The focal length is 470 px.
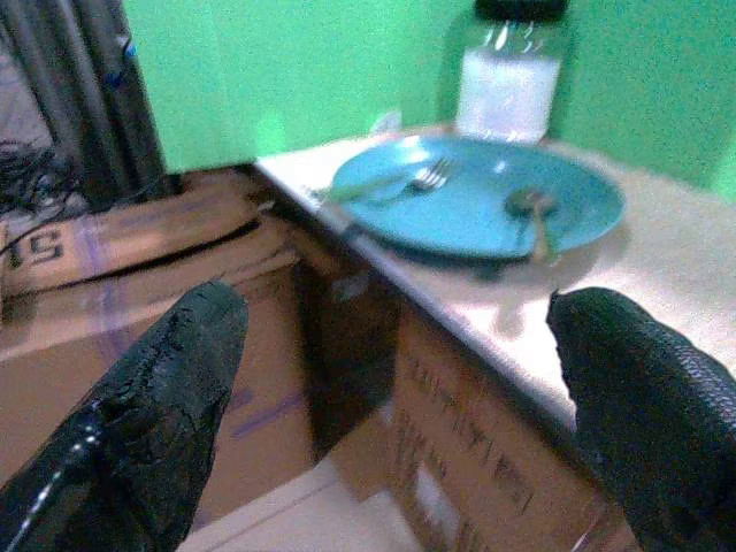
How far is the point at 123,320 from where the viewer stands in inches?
21.38

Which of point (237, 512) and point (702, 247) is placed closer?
point (702, 247)

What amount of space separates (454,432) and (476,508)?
9.7cm

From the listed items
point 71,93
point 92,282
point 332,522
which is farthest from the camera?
point 71,93

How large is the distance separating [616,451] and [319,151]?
0.470 metres

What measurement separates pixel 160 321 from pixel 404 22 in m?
0.518

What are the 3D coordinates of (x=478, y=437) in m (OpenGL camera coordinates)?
(0.125, -0.182, -0.514)

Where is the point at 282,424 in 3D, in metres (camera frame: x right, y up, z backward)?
(-0.142, -0.256, -0.784)

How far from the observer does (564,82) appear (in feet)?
1.755

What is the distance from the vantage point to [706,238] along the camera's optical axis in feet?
1.170

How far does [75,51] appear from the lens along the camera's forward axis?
43.15 inches

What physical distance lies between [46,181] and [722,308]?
116.5 cm

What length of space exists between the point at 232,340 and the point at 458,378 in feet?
1.502

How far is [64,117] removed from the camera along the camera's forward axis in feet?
3.771

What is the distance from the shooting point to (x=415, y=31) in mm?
516

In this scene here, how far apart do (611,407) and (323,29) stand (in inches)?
19.16

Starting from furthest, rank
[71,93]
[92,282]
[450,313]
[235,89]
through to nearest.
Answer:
[71,93] → [92,282] → [235,89] → [450,313]

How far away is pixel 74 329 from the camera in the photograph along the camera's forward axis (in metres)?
0.527

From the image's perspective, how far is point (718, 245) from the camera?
1.142ft

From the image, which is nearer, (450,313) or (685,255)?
(450,313)

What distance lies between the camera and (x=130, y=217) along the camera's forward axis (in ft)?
2.425

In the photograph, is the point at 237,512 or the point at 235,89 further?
the point at 237,512

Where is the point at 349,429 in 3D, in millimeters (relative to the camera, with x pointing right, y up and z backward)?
(-35, -321, -952)
